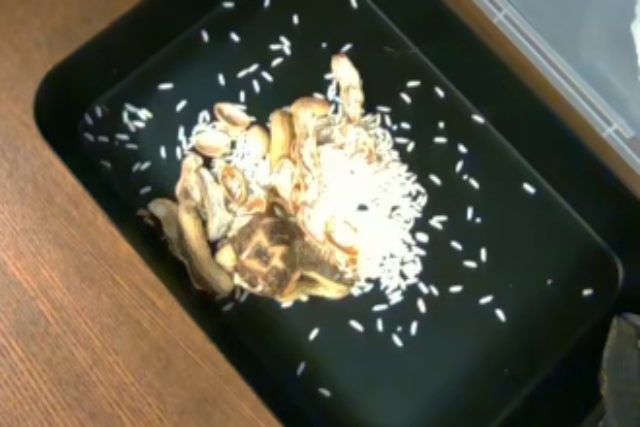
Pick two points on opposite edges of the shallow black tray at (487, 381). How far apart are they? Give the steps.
Actual size ≈ 19.6 cm
Edges: (220, 344), (504, 66)
Size in the image = √((504 − 220)² + (344 − 66)²) = 397 px
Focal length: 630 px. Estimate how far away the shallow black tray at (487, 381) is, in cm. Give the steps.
Depth = focal length × actual size ÷ size in the image = 630 × 19.6 ÷ 397 = 31.1 cm
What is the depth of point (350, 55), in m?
0.34
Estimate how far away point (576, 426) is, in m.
0.29
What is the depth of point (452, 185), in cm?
32.8
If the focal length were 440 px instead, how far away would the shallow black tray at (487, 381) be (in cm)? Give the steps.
Depth = focal length × actual size ÷ size in the image = 440 × 19.6 ÷ 397 = 21.7 cm
